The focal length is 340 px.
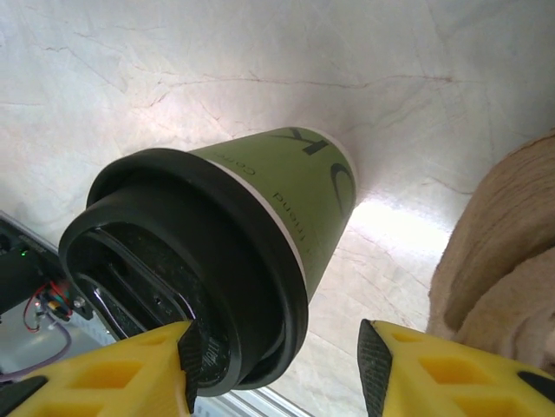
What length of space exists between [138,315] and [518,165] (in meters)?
0.127

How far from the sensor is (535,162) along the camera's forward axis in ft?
0.312

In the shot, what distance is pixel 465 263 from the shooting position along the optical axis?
94 millimetres

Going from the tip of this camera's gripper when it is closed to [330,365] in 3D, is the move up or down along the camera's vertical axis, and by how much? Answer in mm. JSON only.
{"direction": "down", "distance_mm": 82}

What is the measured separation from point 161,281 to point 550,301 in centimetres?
8.9

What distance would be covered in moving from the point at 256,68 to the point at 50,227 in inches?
13.07

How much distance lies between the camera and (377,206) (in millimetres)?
186

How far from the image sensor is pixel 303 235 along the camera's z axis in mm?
108

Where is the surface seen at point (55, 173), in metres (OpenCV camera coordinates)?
(-0.216, -0.036, 0.334)

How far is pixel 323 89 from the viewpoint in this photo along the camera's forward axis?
0.174 metres

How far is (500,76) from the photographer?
0.137 metres

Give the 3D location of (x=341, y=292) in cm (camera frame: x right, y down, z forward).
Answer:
(4.4, 5.4, 22.2)

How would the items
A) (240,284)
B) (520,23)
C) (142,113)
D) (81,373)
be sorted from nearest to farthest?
(81,373)
(240,284)
(520,23)
(142,113)

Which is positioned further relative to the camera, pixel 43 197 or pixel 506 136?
pixel 43 197

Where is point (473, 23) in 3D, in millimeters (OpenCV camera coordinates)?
(80, -74, 134)

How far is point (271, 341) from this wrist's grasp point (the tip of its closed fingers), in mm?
10

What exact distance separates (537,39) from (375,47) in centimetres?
6.0

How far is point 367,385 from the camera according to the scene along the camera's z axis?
84mm

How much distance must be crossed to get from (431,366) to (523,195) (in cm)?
5.0

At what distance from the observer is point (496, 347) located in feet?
0.228

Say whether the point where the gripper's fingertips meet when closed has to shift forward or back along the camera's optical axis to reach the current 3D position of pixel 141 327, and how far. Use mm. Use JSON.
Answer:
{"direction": "forward", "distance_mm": 18}

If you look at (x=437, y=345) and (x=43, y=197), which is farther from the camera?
(x=43, y=197)

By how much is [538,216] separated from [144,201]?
9.5 cm

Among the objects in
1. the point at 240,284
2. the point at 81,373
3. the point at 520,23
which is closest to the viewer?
the point at 81,373

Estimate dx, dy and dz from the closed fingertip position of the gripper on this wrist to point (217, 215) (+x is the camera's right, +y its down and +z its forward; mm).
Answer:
(-17, -33, 0)

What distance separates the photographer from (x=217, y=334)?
9.5 centimetres

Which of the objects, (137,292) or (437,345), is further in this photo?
(137,292)
